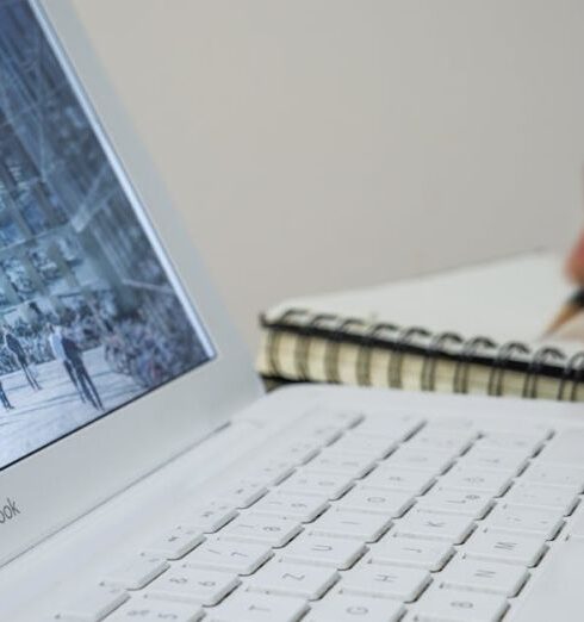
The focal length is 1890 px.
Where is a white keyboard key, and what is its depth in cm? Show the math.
Pixel: (258, 608)
Edge pixels: (207, 610), (308, 607)
Size in the image = sqrt((308 - 207)^2 + (610 - 607)^2) = 101 px
Physical size ≈ 1.5 cm
Depth = focal length * physical size / size in the image = 1890 * 1.5 / 101 = 28.1 cm
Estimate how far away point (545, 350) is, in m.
0.379
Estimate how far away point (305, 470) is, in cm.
33.8
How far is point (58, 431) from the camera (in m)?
0.328
